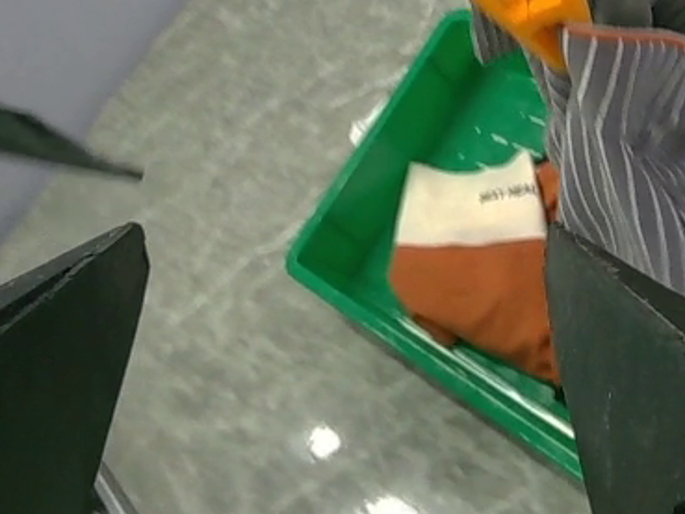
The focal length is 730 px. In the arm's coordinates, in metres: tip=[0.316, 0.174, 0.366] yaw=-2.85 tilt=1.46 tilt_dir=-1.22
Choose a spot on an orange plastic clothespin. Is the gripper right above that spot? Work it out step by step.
Orange plastic clothespin: at (531, 6)
Spot straight below the gripper: (661, 480)
Gap right in the image ≈ 0.045 m (as if seen from straight overhead; perspective puts the point's pixel left of the landing spot)
Gap up in the image ≈ 0.050 m
Image right, in the arm's axes = (cos(yaw), sin(yaw)) = (cos(-2.85), sin(-2.85)) = (-0.958, -0.287)
Image up, in the arm's axes = (-sin(yaw), cos(yaw)) = (0.287, -0.958)
Move = gap right × image right + gap up × image up = 0.045 × (-0.958, -0.287) + 0.050 × (0.287, -0.958) = (-0.029, -0.061) m
Goal = tip + move = (0.316, 0.174) + (-0.029, -0.061) = (0.287, 0.113) m
Distance to move = √((-0.029)² + (-0.061)²) = 0.068 m
Lined up (within 0.02 m)? 0.068 ≥ 0.02, so no
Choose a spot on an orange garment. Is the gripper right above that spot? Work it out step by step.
Orange garment: at (470, 247)
Spot straight below the gripper: (661, 480)
Gap right in the image ≈ -0.091 m
Gap up in the image ≈ 0.152 m
Image right, in the arm's axes = (cos(yaw), sin(yaw)) = (cos(-2.85), sin(-2.85)) = (-0.958, -0.287)
Image up, in the arm's axes = (-sin(yaw), cos(yaw)) = (0.287, -0.958)
Move = gap right × image right + gap up × image up = -0.091 × (-0.958, -0.287) + 0.152 × (0.287, -0.958) = (0.131, -0.119) m
Goal = tip + move = (0.316, 0.174) + (0.131, -0.119) = (0.447, 0.055) m
Distance to move = √(0.131² + (-0.119)²) = 0.177 m
Lined up (within 0.02 m)? 0.177 ≥ 0.02, so no
